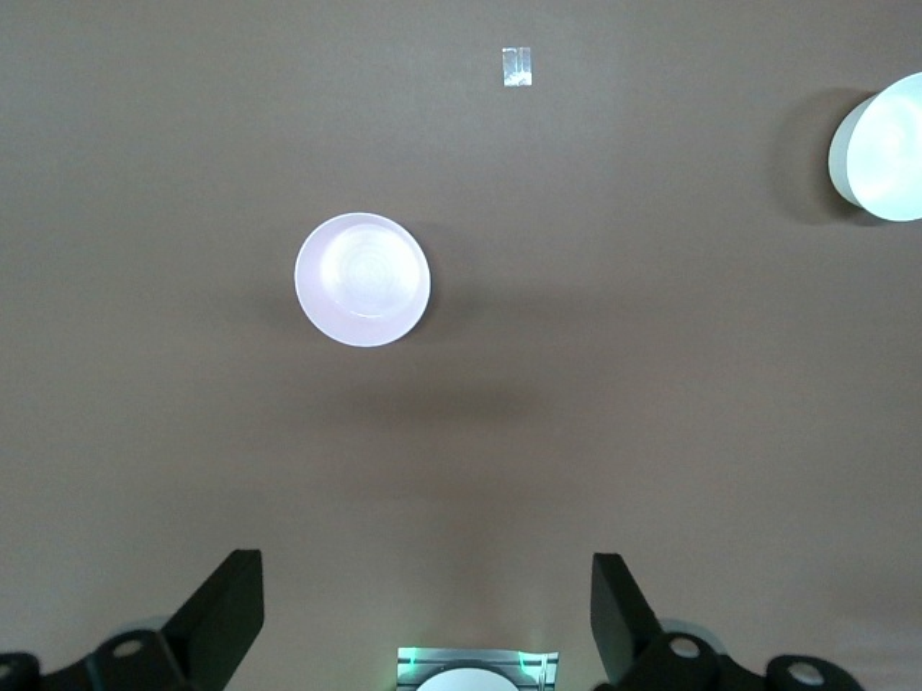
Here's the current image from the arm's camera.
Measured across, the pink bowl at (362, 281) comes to 5 inches.
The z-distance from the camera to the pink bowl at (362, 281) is 21 inches.
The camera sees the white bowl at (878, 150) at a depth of 18 inches.
